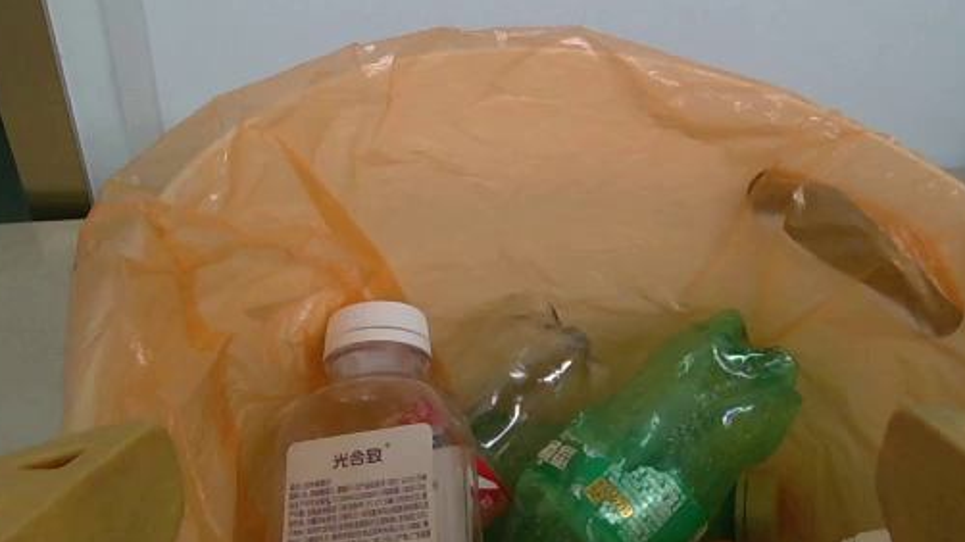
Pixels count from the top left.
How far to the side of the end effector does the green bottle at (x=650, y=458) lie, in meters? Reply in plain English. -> The off-center distance of the green bottle at (x=650, y=458) from the gripper centerline is 0.05 meters to the right.
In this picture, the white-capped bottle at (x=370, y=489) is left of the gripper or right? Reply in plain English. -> From the hand's current position, the white-capped bottle at (x=370, y=489) is to the left.
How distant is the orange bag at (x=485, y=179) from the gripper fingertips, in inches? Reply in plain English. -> The Euclidean distance from the gripper fingertips to the orange bag at (x=485, y=179) is 9 inches.
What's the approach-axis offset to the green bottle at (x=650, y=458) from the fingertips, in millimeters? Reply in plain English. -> The gripper's remaining advance to be level with the green bottle at (x=650, y=458) is 126 millimeters.
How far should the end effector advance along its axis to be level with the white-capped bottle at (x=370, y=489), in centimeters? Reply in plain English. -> For the fingertips to be even with the white-capped bottle at (x=370, y=489), the arm must advance 10 centimeters.
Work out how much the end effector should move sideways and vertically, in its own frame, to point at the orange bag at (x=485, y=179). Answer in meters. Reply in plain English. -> To center the orange bag at (x=485, y=179) on the tool axis, the gripper moves 0.02 meters to the left and 0.07 meters down.
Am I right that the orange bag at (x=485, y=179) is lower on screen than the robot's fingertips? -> No.
